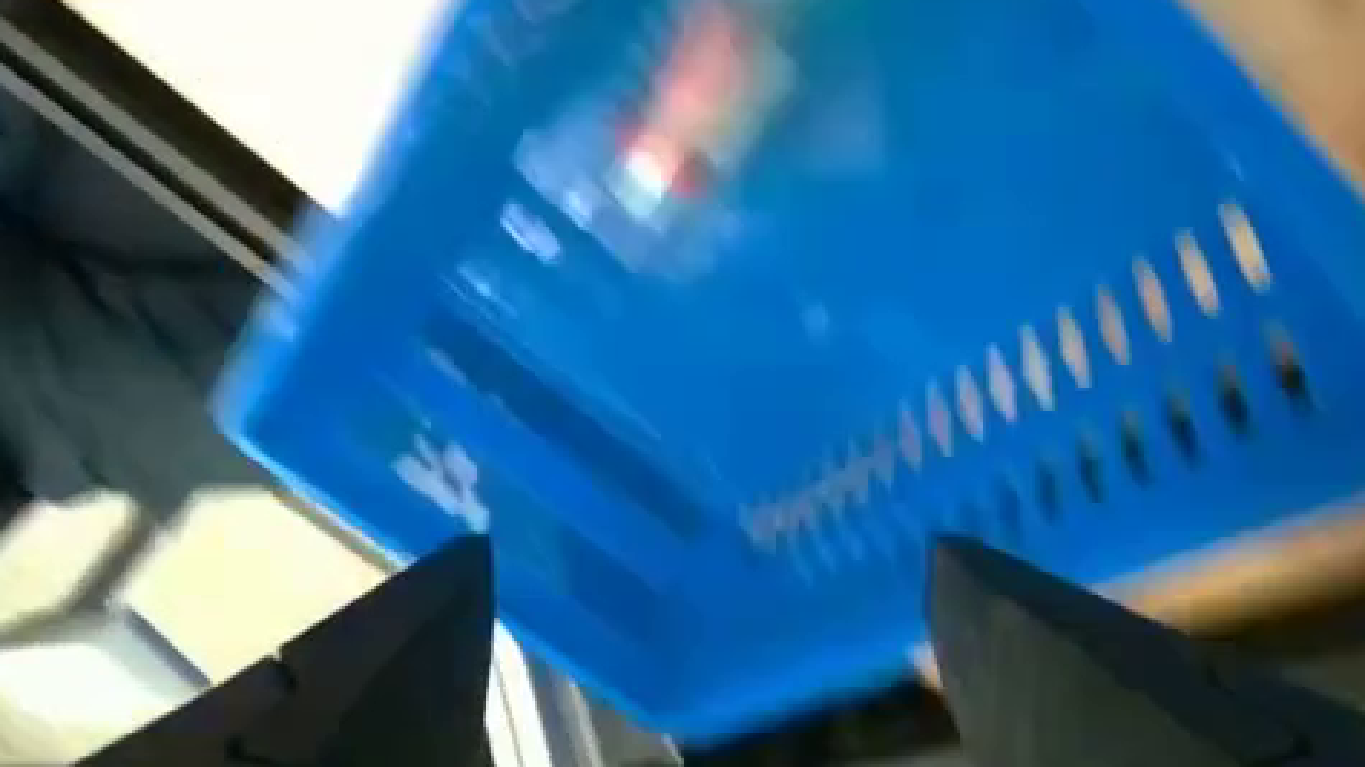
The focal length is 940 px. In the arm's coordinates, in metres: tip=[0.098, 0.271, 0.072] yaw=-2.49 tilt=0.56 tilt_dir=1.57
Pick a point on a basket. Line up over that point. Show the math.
Basket: at (872, 337)
Spot straight below the gripper: (858, 218)
Error right in the picture ≈ 0.007 m
Error up in the picture ≈ -0.024 m
Picture right, in the arm's axes = (cos(yaw), sin(yaw)) = (cos(-2.49), sin(-2.49)) = (-0.795, -0.606)
Picture up, in the arm's axes = (-sin(yaw), cos(yaw)) = (0.606, -0.795)
Move = error right · picture right + error up · picture up = 0.007 · (-0.795, -0.606) + (-0.024) · (0.606, -0.795) = (-0.020, 0.015) m
New position = tip + move = (0.098, 0.271) + (-0.020, 0.015) = (0.078, 0.286) m
Length of the move = √((-0.020)² + 0.015²) = 0.025 m
Lined up to begin with (within 0.02 m)? 0.025 ≥ 0.02, so no
